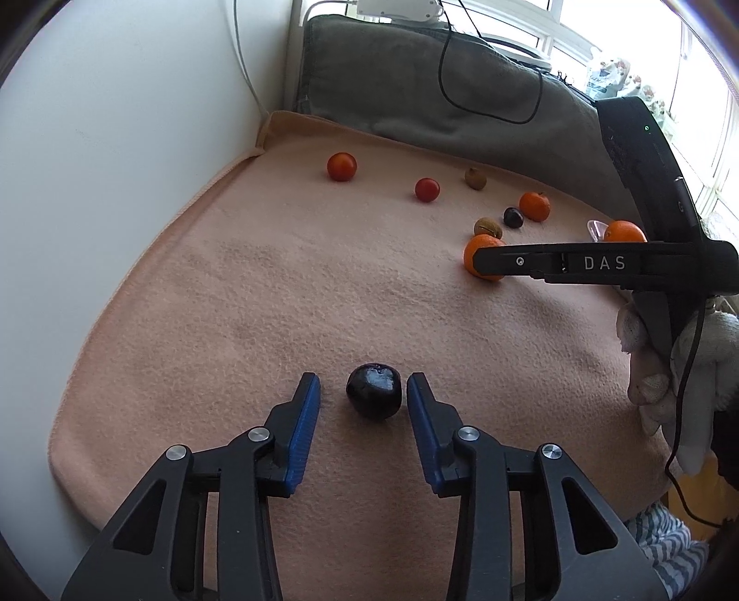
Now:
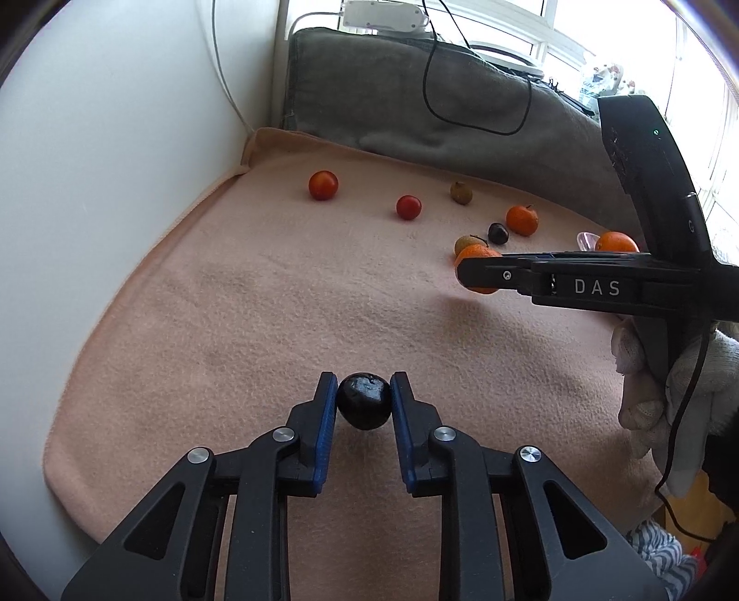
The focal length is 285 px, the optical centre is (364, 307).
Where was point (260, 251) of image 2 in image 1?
[284, 228]
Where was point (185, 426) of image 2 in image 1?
[213, 403]
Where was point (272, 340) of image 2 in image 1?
[303, 312]
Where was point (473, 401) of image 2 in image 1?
[503, 372]
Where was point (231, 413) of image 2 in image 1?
[264, 387]
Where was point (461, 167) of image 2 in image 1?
[474, 154]
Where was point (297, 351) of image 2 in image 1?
[330, 322]
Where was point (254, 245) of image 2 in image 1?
[277, 222]
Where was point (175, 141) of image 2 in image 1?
[195, 118]
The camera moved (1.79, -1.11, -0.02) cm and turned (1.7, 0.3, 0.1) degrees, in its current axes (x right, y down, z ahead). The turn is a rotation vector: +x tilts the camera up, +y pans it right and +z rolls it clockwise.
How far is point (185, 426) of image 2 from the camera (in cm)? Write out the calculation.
Same point in image 1: (213, 403)
Lens distortion: too large to triangulate
Depth by eye ≈ 11.0 cm
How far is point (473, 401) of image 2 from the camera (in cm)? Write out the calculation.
Same point in image 1: (503, 372)
Lens distortion: too large to triangulate
Depth by eye ≈ 14.4 cm
